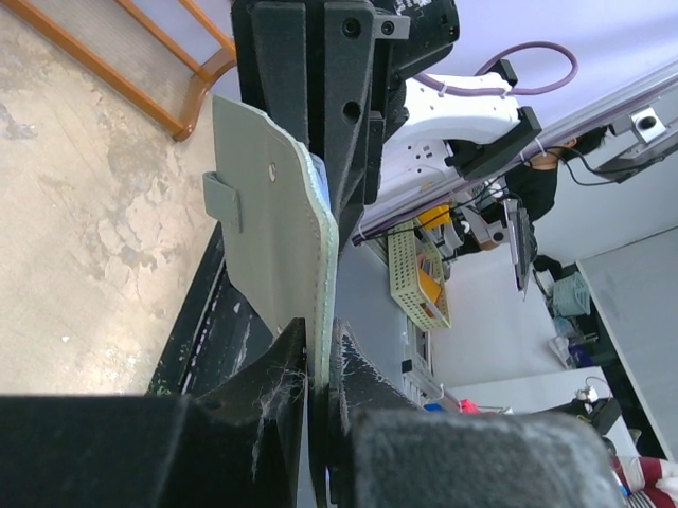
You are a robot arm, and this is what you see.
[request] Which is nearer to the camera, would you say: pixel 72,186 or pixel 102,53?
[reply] pixel 72,186
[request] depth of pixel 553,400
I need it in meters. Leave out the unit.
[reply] 2.492
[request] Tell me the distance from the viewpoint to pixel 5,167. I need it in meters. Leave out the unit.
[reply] 0.407
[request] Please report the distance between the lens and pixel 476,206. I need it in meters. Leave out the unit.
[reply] 0.960
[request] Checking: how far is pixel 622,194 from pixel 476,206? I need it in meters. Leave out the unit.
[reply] 2.511
